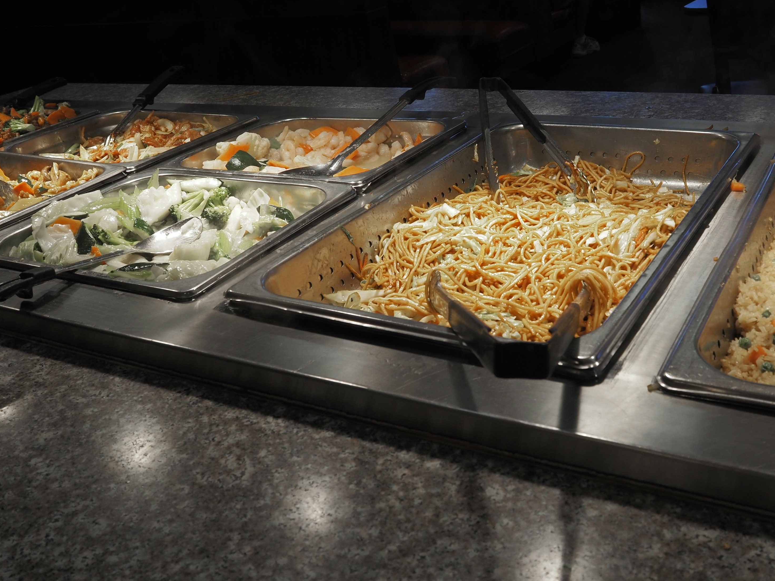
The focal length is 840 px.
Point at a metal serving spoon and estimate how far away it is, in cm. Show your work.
Location: (370, 132)
Edge pixels: (286, 174), (451, 77)
Size in pixels = √((451 - 286)² + (174 - 77)²) = 191 px
Physical size ≈ 23.0 cm
Depth = focal length · physical size / size in pixels = 840 · 23.0 / 191 = 101.2 cm
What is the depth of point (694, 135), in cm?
90.4
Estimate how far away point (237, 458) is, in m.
0.557
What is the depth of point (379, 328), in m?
0.606
